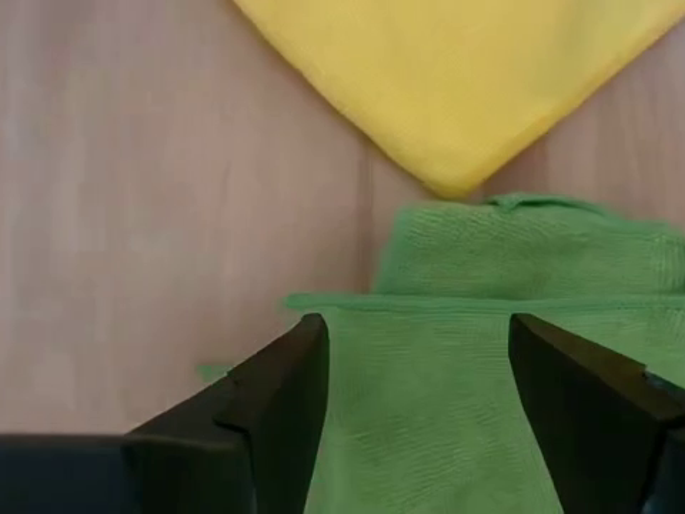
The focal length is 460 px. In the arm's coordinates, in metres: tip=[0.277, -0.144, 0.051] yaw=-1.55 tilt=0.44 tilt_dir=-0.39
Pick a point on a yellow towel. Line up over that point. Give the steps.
Yellow towel: pixel (454, 76)
Going straight down, the gripper lands at: (381, 327)
Gap right in the picture ~ 0.026 m
Gap up in the picture ~ 0.085 m
Picture right, in the arm's axes = (cos(yaw), sin(yaw)) = (cos(-1.55), sin(-1.55)) = (0.021, -1.000)
Picture up, in the arm's axes = (-sin(yaw), cos(yaw)) = (1.000, 0.021)
Move = gap right * picture right + gap up * picture up = 0.026 * (0.021, -1.000) + 0.085 * (1.000, 0.021) = (0.086, -0.024) m
Target = tip + move = (0.277, -0.144) + (0.086, -0.024) = (0.363, -0.168) m
Length of the move = sqrt(0.086**2 + (-0.024)**2) = 0.089 m
Lined up before moving (within 0.02 m)? 0.089 >= 0.02, so no
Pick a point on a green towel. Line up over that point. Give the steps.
Green towel: pixel (430, 449)
Going straight down, the gripper lands at: (381, 327)
Gap right in the picture ~ 0.016 m
Gap up in the picture ~ -0.041 m
Picture right, in the arm's axes = (cos(yaw), sin(yaw)) = (cos(-1.55), sin(-1.55)) = (0.021, -1.000)
Picture up, in the arm's axes = (-sin(yaw), cos(yaw)) = (1.000, 0.021)
Move = gap right * picture right + gap up * picture up = 0.016 * (0.021, -1.000) + (-0.041) * (1.000, 0.021) = (-0.041, -0.017) m
Target = tip + move = (0.277, -0.144) + (-0.041, -0.017) = (0.236, -0.161) m
Length of the move = sqrt((-0.041)**2 + (-0.017)**2) = 0.044 m
Lined up before moving (within 0.02 m)? 0.044 >= 0.02, so no
